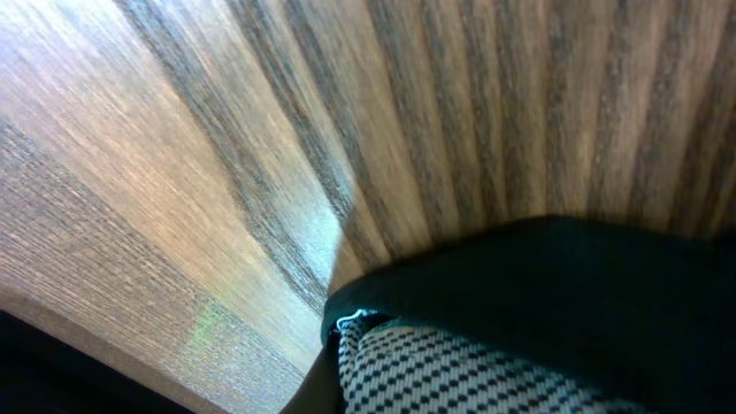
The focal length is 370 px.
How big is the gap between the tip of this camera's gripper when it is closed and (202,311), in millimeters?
52

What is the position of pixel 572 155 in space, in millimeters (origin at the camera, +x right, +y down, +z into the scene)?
(36, -9, 65)

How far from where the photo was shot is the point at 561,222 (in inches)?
2.88

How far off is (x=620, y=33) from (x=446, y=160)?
31 mm

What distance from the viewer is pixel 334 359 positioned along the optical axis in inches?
2.84

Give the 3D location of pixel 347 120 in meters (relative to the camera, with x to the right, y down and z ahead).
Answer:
(-0.004, -0.015, 0.065)

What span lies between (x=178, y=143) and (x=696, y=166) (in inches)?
3.68

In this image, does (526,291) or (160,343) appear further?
(160,343)

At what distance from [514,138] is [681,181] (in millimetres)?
32

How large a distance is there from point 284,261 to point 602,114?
7.3cm

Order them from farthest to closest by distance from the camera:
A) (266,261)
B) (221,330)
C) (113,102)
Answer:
(221,330)
(266,261)
(113,102)

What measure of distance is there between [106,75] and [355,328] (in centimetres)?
6.8

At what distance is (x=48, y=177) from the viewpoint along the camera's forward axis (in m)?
0.080

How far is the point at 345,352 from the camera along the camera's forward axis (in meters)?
0.074

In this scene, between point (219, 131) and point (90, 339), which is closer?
point (219, 131)

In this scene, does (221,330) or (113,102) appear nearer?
(113,102)

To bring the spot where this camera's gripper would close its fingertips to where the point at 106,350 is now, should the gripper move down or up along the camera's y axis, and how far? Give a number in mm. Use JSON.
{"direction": "down", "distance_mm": 20}

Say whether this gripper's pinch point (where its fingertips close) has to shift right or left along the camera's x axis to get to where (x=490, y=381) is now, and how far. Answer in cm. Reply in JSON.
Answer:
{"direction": "right", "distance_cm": 2.0}

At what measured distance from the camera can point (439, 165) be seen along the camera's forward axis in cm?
6.9

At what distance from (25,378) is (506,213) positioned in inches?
7.09

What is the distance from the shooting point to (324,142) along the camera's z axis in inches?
2.68

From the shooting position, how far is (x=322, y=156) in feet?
0.230

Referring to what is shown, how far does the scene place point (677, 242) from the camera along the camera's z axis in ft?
0.239

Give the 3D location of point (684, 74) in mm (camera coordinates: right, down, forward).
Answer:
(46, -20, 54)

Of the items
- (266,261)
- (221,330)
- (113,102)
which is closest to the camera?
(113,102)

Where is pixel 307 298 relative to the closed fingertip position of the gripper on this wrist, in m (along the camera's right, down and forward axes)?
(-0.016, -0.009, 0.007)

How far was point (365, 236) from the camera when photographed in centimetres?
8.4
